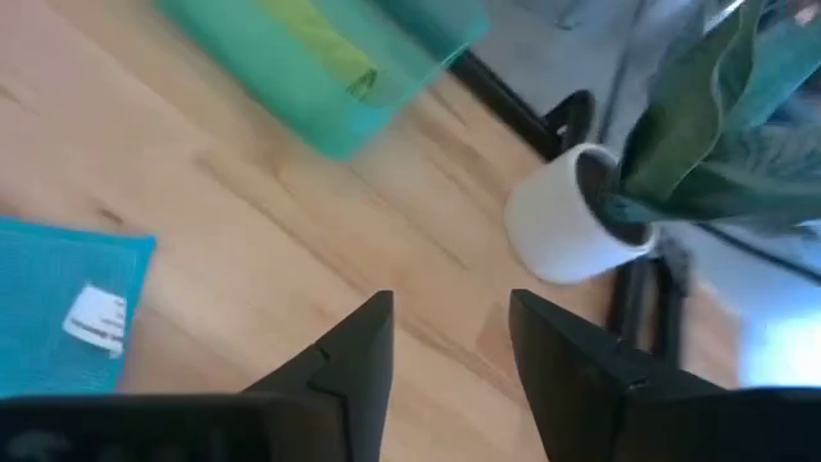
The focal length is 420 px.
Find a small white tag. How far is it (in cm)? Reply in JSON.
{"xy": [95, 318], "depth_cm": 19.0}
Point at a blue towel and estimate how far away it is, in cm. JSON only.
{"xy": [58, 261], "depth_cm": 19.2}
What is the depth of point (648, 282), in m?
0.39
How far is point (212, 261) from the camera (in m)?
0.23
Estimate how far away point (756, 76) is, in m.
0.20
